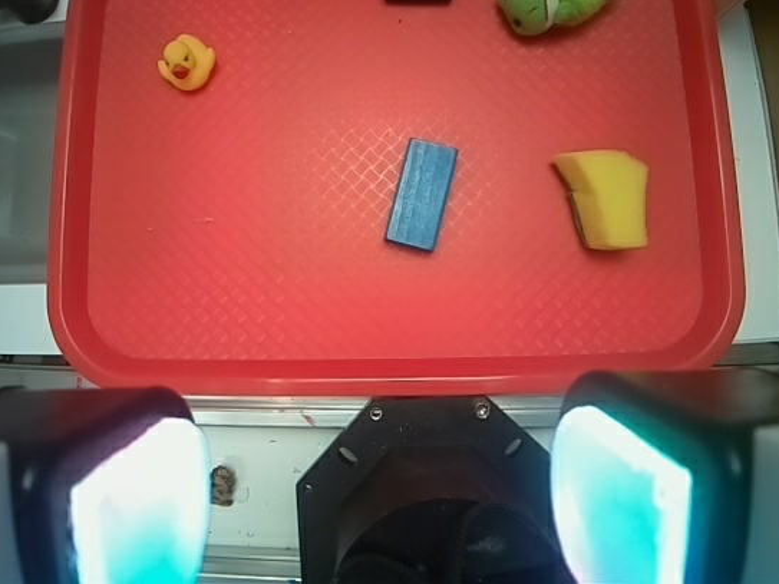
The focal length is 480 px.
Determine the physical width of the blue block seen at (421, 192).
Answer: 1.2 inches.
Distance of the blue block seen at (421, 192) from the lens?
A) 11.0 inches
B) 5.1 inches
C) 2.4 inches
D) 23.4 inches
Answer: A
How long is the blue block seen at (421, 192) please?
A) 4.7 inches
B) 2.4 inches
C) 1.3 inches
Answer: B
